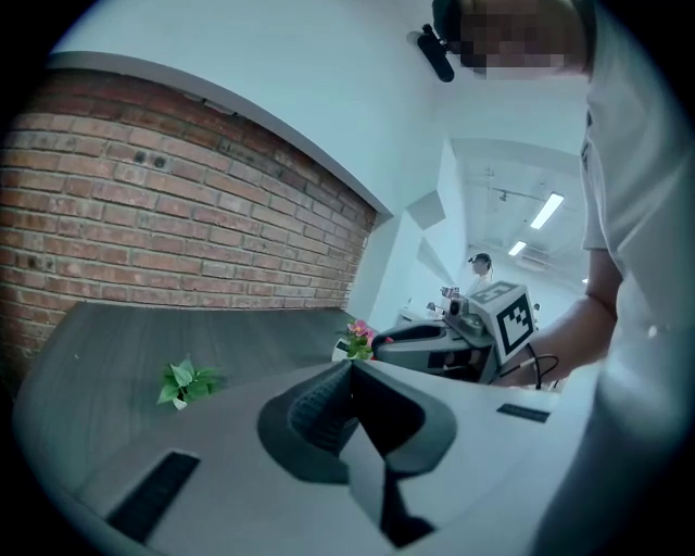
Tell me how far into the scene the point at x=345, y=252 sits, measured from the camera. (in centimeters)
About 93.3cm.

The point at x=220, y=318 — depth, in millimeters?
Close to 472mm.

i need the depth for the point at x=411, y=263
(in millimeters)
Roughly 1181mm.

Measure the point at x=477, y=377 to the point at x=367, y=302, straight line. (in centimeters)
I'd say 86.6cm.

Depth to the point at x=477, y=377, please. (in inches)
Approximately 5.6in.

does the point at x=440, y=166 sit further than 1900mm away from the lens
No

